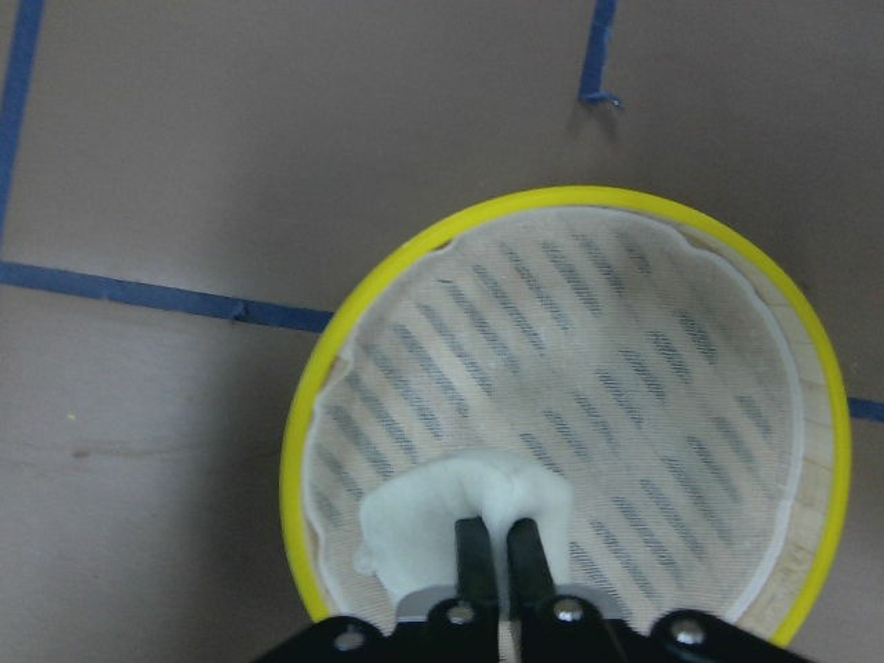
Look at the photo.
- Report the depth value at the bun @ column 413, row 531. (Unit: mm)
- 173 mm
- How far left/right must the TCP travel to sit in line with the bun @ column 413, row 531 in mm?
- left: 21 mm
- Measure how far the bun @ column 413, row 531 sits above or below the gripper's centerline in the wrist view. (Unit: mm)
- up: 3 mm
